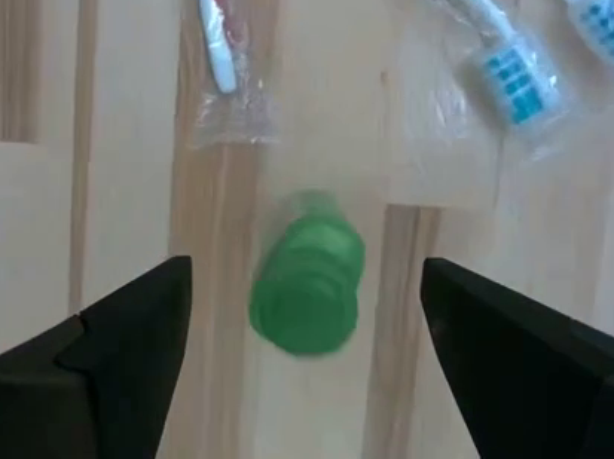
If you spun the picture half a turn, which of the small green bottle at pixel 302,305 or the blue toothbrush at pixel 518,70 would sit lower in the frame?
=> the blue toothbrush
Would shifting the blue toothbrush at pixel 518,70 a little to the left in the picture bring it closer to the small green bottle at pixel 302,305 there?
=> yes
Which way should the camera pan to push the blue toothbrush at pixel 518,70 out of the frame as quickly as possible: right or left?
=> left
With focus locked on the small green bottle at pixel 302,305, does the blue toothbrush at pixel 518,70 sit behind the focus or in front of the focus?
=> behind the focus
